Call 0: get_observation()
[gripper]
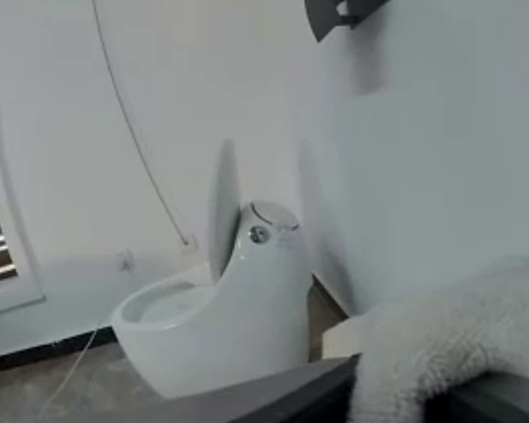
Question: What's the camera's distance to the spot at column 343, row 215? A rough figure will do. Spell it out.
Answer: nine hundred seventy-four millimetres

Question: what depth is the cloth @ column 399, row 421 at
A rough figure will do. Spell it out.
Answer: sixty-eight millimetres

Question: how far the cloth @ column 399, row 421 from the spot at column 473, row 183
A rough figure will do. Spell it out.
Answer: four hundred twenty-five millimetres

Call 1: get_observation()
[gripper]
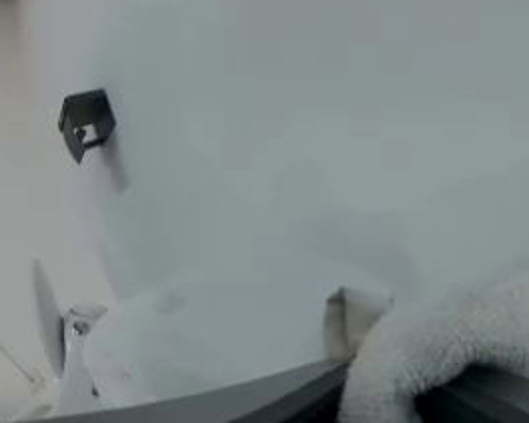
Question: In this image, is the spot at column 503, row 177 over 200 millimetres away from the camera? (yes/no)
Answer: yes

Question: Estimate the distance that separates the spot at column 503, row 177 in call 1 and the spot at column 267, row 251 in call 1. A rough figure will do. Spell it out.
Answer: four hundred thirty-seven millimetres

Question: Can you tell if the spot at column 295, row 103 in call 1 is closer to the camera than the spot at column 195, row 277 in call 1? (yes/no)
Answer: yes

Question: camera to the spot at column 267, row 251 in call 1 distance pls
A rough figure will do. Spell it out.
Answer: five hundred ninety-five millimetres

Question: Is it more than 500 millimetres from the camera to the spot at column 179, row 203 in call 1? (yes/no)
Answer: yes

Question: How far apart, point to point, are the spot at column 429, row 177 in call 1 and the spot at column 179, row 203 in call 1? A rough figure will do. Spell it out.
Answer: five hundred ninety-one millimetres

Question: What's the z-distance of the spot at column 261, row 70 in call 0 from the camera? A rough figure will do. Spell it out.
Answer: one thousand six hundred thirty millimetres

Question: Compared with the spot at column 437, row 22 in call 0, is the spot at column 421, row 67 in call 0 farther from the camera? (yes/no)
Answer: yes

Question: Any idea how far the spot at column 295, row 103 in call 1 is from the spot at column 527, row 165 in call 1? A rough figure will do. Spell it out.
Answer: three hundred twenty-two millimetres

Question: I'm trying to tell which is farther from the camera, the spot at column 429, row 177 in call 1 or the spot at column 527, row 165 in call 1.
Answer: the spot at column 429, row 177 in call 1

